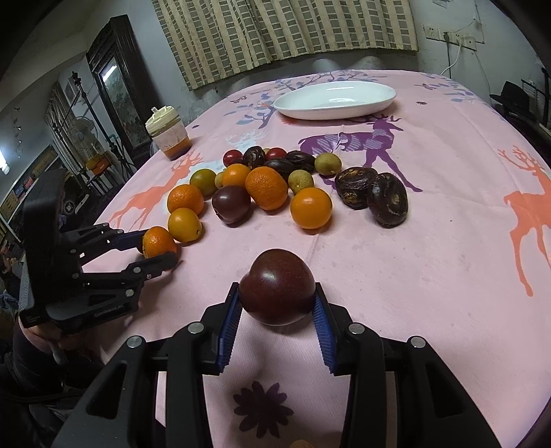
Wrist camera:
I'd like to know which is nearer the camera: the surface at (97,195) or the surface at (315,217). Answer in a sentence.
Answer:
Checking the surface at (97,195) against the surface at (315,217), the one with less depth is the surface at (315,217).
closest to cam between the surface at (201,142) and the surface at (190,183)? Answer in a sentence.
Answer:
Weighing the surface at (201,142) against the surface at (190,183) for camera distance, the nearer is the surface at (190,183).
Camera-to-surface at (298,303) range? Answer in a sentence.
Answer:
The distance between the camera and the surface at (298,303) comes out to 0.102 meters.
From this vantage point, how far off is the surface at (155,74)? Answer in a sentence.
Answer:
From the viewpoint of this photo, the surface at (155,74) is 1.093 meters away.
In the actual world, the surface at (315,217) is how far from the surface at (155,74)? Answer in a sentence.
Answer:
A string stretched from the surface at (315,217) to the surface at (155,74) would measure 1.833 meters.
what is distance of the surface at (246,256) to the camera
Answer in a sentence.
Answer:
By my estimate, the surface at (246,256) is 0.181 meters from the camera.
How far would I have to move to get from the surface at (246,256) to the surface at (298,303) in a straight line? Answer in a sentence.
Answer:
A straight line from the surface at (246,256) to the surface at (298,303) would be 0.089 meters long.
